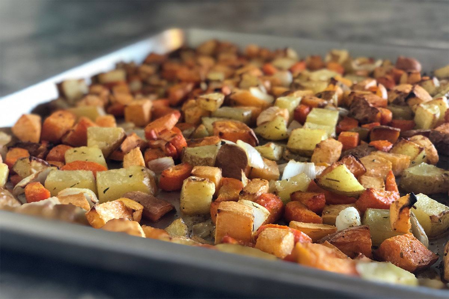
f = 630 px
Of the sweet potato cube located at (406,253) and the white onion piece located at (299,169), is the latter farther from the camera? Yes
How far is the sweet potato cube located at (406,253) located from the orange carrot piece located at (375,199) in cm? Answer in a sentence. I get 4.1 cm.
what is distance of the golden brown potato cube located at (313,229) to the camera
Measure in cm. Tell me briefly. Estimated at 30.1 cm.
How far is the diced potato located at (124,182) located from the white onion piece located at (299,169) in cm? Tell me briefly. Around 9.6 cm, point to point.
